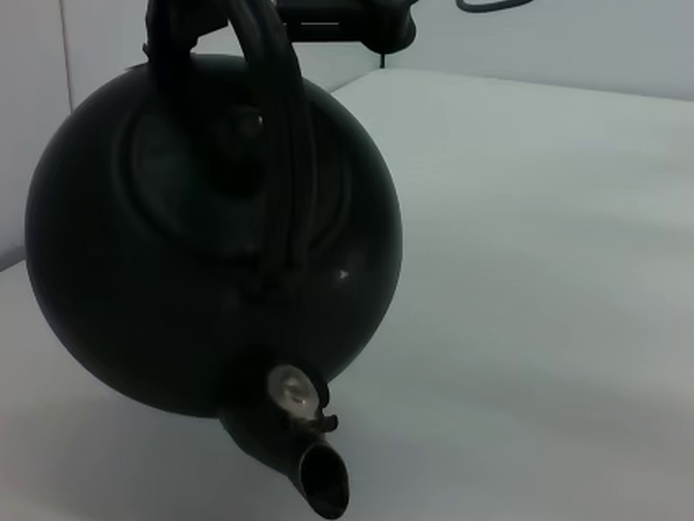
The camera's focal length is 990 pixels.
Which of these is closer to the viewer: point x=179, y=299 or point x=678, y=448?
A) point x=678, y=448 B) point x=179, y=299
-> B
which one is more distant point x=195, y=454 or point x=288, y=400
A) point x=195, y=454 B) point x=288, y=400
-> A
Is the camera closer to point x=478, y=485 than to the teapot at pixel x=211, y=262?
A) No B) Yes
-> A
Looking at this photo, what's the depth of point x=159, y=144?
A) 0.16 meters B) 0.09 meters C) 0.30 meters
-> C
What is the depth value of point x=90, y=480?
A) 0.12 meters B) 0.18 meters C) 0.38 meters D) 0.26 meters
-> C
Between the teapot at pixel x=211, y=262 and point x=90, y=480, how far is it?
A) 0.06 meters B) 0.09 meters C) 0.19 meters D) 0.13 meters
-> D
